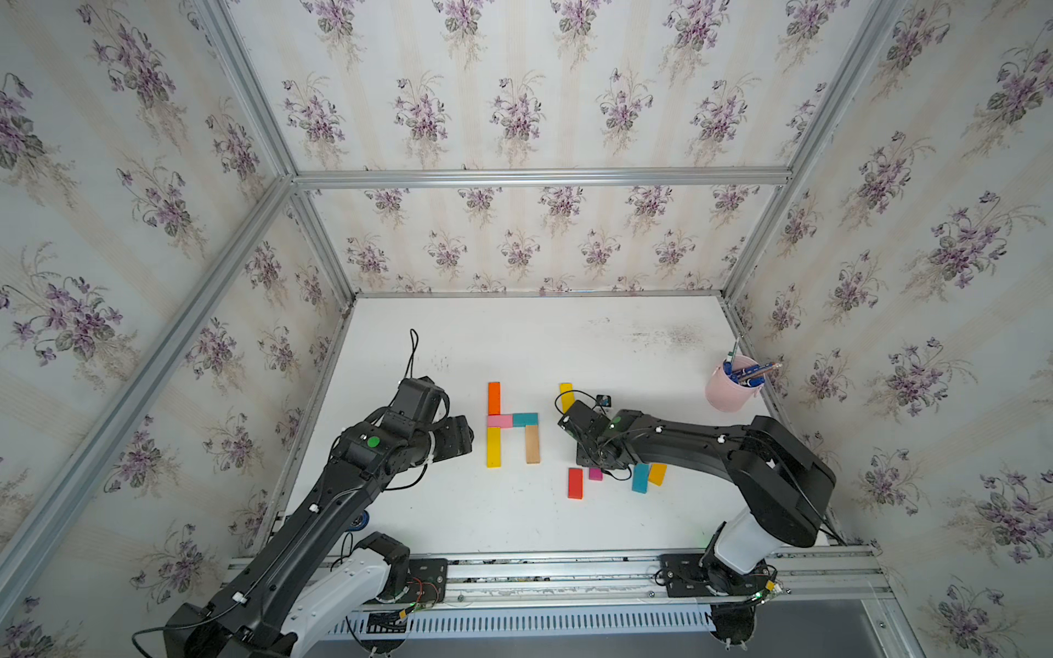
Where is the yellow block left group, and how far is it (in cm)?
(494, 435), 93.3 cm
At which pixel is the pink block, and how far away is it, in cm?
(493, 419), 96.1 cm
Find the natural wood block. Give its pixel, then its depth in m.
(533, 437), 0.925 m
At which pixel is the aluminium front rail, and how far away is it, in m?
(809, 574), 0.772 m
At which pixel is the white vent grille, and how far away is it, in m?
(344, 623), 0.703 m
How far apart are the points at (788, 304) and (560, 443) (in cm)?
68.6
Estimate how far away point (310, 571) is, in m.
0.441
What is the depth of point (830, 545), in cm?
79.3
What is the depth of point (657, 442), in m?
0.578
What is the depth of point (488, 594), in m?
0.736
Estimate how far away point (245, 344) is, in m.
0.867
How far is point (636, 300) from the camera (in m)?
1.255
